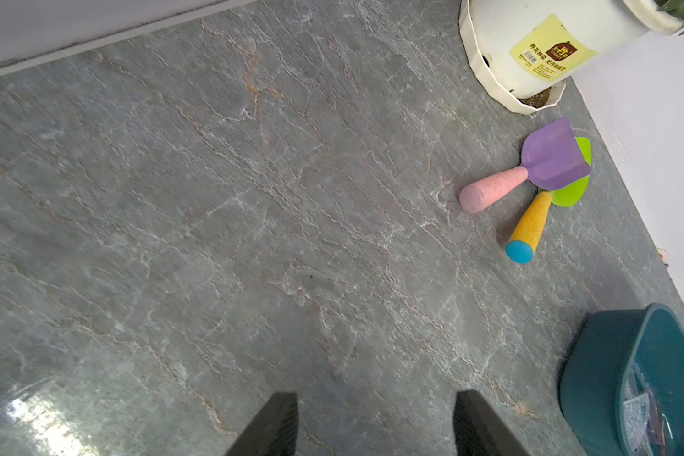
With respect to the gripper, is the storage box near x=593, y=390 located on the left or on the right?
Easy: right.
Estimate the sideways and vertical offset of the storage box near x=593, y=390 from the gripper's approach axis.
Move the gripper 21.6cm right and 17.2cm down.
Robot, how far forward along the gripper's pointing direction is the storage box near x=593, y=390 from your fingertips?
I'd say 13.7cm.
